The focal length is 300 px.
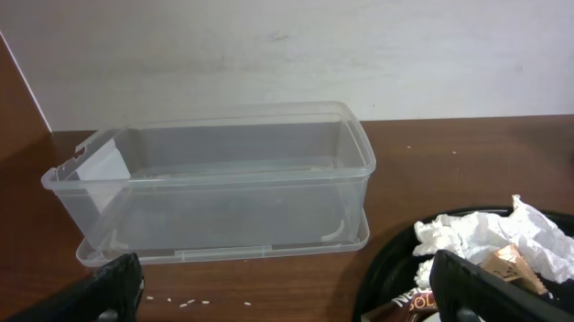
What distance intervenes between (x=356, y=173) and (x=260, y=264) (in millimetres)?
139

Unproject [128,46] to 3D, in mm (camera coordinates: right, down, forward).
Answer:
(-298, -216, 558)

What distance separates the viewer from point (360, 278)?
11.34 inches

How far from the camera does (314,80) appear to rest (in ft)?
1.91

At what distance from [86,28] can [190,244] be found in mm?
482

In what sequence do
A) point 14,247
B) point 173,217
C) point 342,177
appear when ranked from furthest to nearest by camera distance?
point 14,247, point 173,217, point 342,177

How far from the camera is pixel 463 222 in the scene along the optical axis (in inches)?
11.90

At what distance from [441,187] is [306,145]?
201 mm

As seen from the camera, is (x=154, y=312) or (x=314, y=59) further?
(x=314, y=59)

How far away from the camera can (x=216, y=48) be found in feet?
1.83

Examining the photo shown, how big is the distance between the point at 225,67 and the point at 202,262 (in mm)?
388

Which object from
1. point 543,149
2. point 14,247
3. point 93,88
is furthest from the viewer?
point 93,88

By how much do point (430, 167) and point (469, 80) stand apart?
0.803 ft

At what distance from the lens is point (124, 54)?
56.6 centimetres

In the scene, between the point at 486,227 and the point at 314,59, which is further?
the point at 314,59

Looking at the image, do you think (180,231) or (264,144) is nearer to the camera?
(180,231)

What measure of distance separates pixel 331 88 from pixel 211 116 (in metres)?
0.25

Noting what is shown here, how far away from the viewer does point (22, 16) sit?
53.7cm

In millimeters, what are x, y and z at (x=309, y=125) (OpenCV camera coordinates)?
(33, -51, 434)

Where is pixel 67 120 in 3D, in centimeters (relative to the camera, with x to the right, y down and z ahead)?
(-47.4, -8.8, 63.9)

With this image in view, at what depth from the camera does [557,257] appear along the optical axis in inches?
10.15

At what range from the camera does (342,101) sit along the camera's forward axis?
602 mm

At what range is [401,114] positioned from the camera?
0.61 metres
